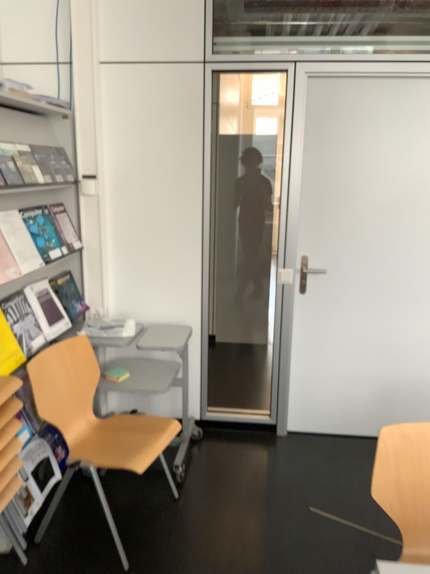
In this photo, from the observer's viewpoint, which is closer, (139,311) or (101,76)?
(101,76)

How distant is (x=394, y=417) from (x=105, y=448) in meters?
1.80

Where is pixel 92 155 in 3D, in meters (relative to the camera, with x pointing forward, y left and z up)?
(2.66, 0.68, 0.70)

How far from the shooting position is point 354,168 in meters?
2.63

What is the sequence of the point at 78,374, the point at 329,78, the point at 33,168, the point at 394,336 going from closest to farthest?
the point at 33,168, the point at 78,374, the point at 329,78, the point at 394,336

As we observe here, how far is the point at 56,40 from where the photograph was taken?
2.56 m

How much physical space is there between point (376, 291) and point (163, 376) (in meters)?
1.31

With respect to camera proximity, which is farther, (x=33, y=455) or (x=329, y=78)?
(x=329, y=78)

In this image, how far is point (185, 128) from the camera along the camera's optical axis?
2611 millimetres

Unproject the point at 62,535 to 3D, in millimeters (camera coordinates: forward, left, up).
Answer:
(2158, 678, -1141)

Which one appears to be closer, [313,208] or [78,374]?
[78,374]

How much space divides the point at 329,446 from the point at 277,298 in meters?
0.95

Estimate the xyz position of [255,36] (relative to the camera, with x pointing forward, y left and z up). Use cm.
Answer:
(343, -29, 174)

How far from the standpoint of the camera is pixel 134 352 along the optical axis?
2.63m

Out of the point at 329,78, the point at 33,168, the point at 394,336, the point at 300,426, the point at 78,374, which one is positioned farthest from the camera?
the point at 300,426

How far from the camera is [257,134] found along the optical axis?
162 inches

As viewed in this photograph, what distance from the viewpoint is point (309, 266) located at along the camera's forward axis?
109 inches

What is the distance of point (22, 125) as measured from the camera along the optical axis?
2252 mm

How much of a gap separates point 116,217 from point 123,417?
43.6 inches

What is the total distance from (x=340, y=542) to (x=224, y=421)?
3.53ft

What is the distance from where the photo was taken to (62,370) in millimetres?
2186

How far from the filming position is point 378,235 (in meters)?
2.70

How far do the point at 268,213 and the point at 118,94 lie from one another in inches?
76.8
